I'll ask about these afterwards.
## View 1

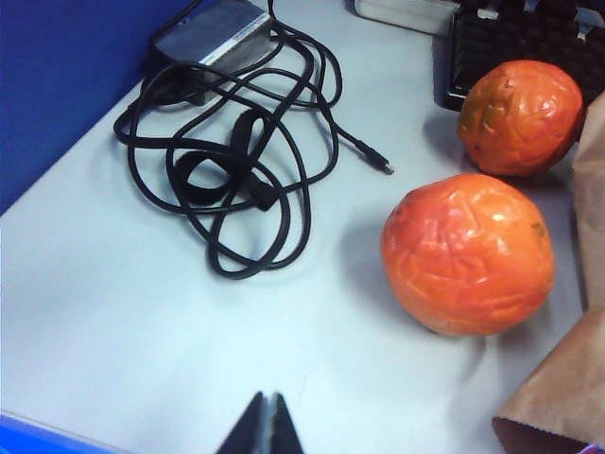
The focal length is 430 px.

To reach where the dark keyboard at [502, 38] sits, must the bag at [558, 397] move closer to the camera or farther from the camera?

farther

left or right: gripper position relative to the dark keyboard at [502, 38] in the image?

left

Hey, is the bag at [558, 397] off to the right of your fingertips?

yes

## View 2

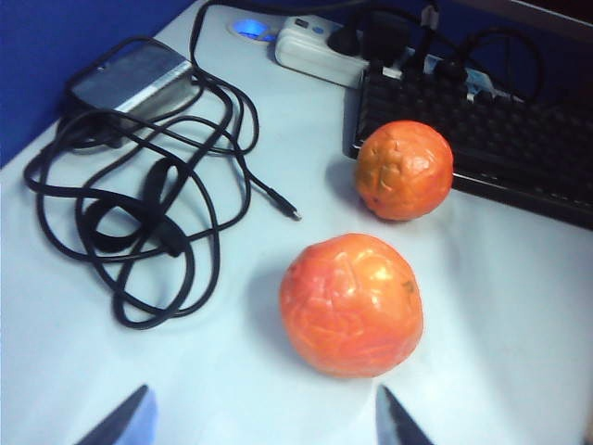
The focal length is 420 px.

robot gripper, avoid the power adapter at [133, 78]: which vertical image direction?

down

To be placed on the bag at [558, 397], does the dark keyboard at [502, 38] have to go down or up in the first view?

down

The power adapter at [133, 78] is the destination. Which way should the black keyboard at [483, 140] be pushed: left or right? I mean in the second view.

left

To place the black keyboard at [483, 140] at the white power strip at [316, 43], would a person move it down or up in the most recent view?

up

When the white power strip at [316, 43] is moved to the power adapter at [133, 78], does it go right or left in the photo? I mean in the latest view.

left

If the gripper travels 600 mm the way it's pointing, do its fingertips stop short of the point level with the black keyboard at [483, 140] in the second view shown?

no

